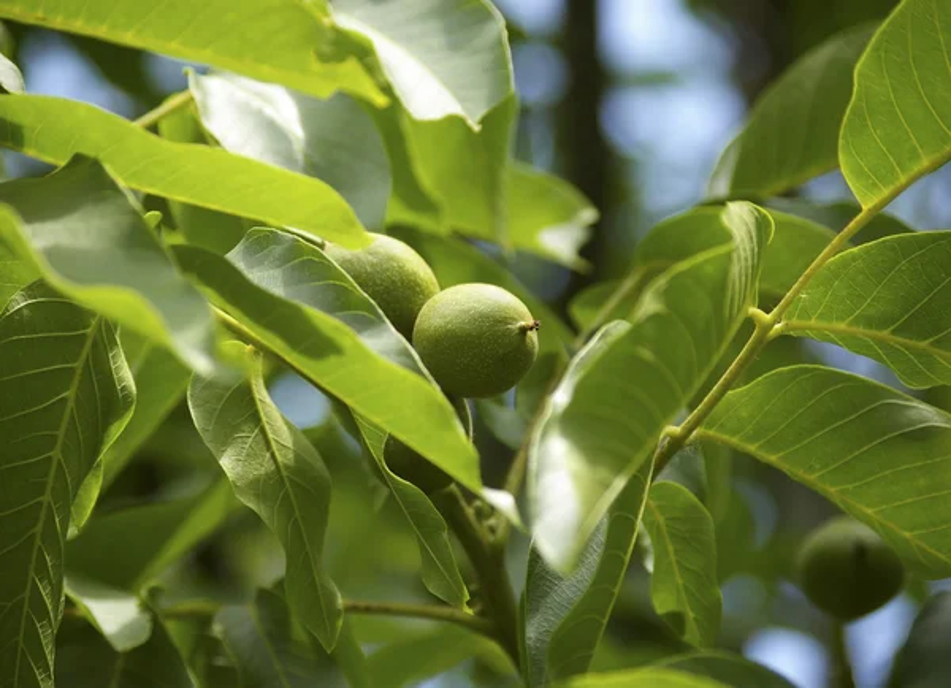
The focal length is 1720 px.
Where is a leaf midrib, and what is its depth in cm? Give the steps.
Location: (292, 500)
Endpoints: (257, 376), (330, 636)
Apparent size = √((330 − 257)² + (636 − 376)²) = 270 px
Physical size ≈ 8.7 cm
Distance = focal length × physical size / apparent size = 1720 × 8.7 / 270 = 55.4 cm
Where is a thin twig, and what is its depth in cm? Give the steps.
Location: (164, 108)
Endpoints: (137, 126), (190, 92)
Apparent size = √((190 − 137)² + (126 − 92)²) = 63 px
Physical size ≈ 2.3 cm
Distance = focal length × physical size / apparent size = 1720 × 2.3 / 63 = 62.8 cm
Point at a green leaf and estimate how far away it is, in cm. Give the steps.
Location: (641, 409)
Endpoints: (533, 533), (761, 213)
Apparent size = √((761 − 533)² + (533 − 213)²) = 393 px
Physical size ≈ 10.1 cm
Distance = focal length × physical size / apparent size = 1720 × 10.1 / 393 = 44.2 cm
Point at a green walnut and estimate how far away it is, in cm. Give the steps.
Location: (476, 340)
Endpoints: (414, 328), (538, 349)
Apparent size = √((538 − 414)² + (349 − 328)²) = 126 px
Physical size ≈ 4.1 cm
Distance = focal length × physical size / apparent size = 1720 × 4.1 / 126 = 56.0 cm
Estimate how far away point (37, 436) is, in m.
0.524
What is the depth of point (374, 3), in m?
0.578
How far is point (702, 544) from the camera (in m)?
0.573
